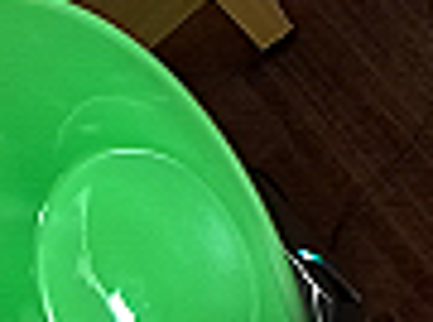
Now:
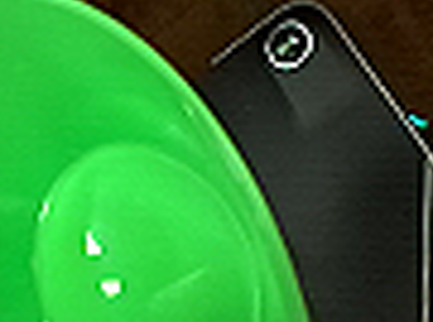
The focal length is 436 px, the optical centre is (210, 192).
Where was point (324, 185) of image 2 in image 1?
hidden
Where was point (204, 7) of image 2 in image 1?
hidden
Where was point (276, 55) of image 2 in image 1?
hidden
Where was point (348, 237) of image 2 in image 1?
out of view
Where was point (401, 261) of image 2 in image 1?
out of view
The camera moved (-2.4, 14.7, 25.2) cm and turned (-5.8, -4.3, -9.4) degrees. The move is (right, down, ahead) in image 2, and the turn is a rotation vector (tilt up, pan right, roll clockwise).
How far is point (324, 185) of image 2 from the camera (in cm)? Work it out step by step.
In image 1: hidden, so can't triangulate
Depth by eye ≈ 47.6 cm
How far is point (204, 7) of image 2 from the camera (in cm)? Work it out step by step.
In image 1: hidden, so can't triangulate
Depth by eye ≈ 86.2 cm
